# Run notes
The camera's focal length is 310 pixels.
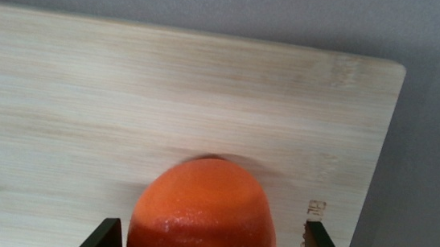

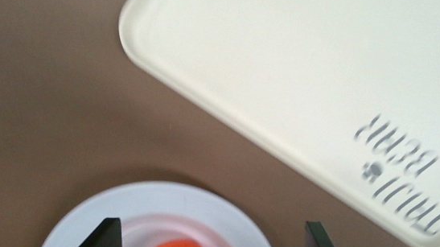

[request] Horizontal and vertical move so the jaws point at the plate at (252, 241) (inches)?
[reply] To point right at the plate at (252, 241), I need to shift 1.1 in to the right and 2.3 in down.
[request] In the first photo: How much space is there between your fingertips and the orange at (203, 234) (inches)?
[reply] Straight-line range from the fingertips to the orange at (203, 234): 1.4 in.
